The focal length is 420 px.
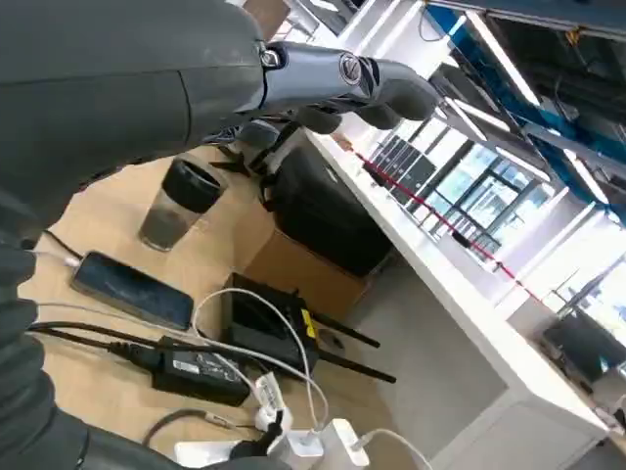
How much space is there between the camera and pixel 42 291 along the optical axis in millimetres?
467

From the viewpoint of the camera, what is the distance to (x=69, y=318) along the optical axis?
0.453 m

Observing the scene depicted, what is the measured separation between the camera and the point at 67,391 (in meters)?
0.376

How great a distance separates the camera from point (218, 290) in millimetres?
676

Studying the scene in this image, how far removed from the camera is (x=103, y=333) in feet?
1.482
